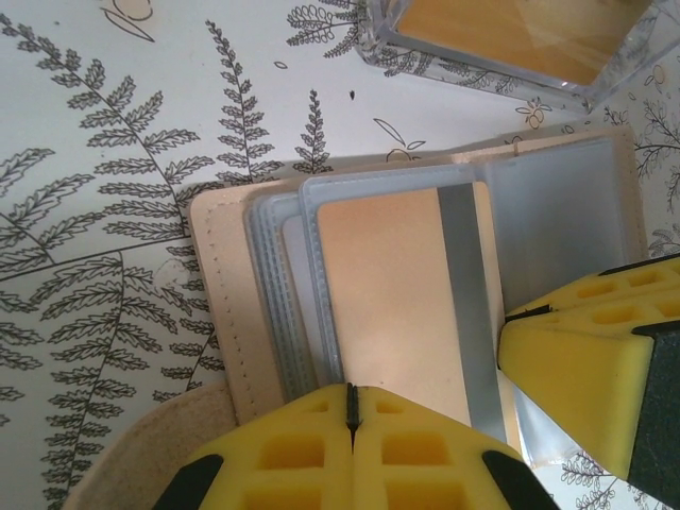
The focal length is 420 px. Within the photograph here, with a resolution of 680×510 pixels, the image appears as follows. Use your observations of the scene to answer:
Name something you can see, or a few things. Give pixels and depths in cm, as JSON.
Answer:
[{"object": "orange-tan credit card", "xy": [388, 308], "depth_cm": 10.2}]

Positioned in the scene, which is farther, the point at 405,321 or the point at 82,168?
the point at 405,321

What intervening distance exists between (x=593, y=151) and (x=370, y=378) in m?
0.12

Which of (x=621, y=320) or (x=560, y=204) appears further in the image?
(x=560, y=204)

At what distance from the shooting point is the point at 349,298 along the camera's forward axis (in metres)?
0.10

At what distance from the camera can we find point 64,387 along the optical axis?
79mm

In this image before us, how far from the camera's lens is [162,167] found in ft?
0.29

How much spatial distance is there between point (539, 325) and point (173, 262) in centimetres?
9.2

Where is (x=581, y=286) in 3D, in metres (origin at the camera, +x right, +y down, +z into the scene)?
(0.071, 0.009, 0.123)

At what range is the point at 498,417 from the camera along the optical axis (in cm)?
12.1

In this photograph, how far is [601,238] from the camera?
154 millimetres

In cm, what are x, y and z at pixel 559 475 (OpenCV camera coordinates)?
(7.7, 7.8, 14.6)

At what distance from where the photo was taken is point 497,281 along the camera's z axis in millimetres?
120

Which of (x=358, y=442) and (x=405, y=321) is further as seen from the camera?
(x=405, y=321)

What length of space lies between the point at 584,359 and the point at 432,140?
0.07 meters

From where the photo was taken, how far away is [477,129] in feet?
0.44

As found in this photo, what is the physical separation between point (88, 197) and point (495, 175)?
0.11 meters

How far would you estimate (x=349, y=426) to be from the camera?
7.2 centimetres
